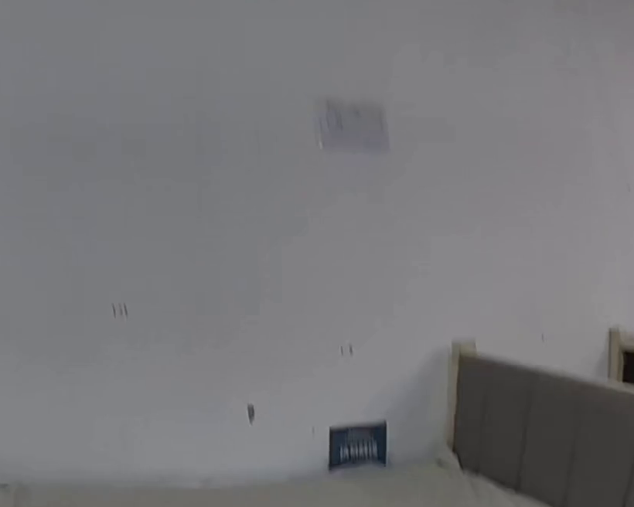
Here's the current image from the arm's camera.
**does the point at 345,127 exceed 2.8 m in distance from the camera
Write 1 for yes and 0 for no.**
0

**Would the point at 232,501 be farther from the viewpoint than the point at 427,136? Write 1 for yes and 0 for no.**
0

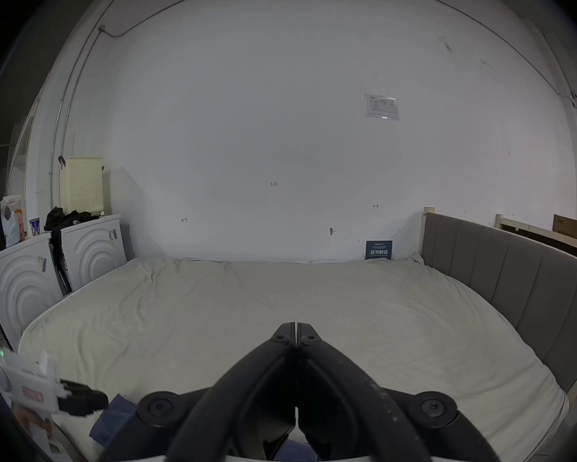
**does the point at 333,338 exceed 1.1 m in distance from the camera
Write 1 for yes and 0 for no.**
0

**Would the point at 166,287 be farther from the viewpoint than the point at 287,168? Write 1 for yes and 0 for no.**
0

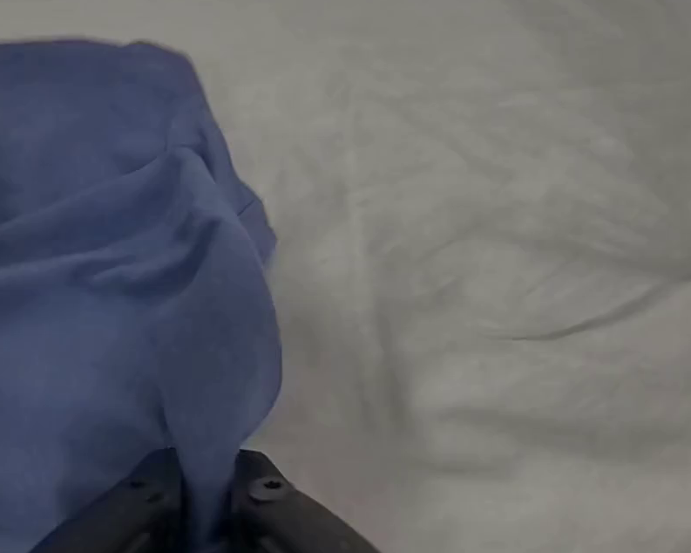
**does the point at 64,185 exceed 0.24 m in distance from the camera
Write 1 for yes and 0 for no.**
0

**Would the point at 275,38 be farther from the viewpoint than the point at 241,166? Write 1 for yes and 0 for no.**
1

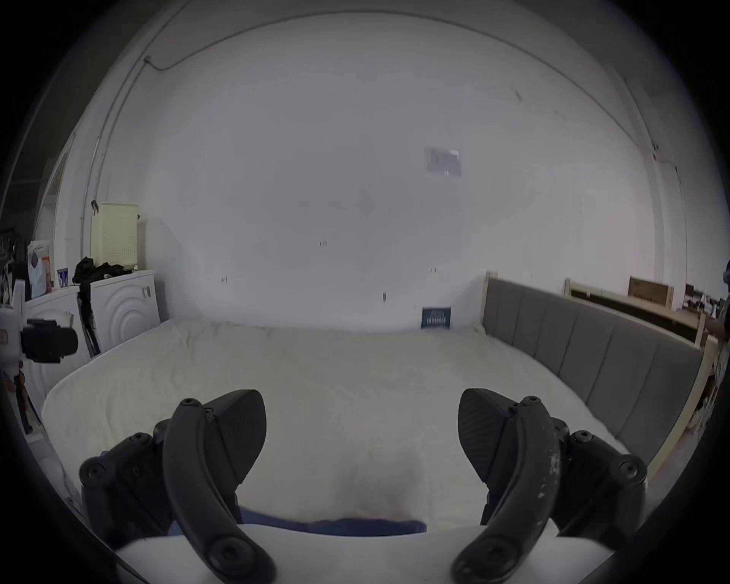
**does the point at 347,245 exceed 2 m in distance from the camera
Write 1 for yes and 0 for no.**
0

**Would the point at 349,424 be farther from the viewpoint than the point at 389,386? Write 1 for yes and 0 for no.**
0

